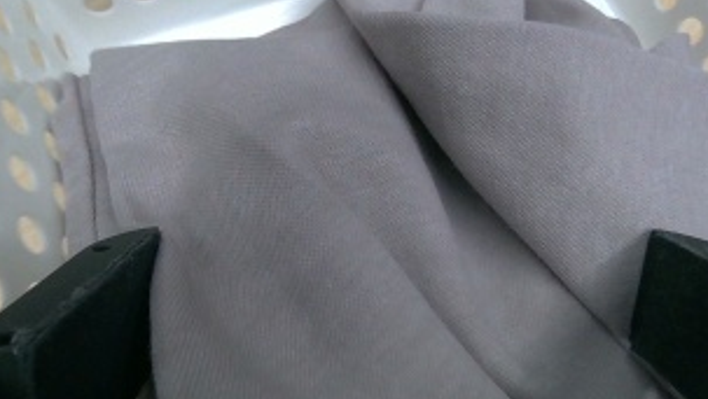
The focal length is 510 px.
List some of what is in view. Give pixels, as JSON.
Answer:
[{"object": "cloth", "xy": [386, 169]}]

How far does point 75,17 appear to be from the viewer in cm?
17.9

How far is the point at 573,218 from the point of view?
0.317 feet

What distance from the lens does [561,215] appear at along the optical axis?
0.097 m

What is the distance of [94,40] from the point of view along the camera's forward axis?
0.615 ft
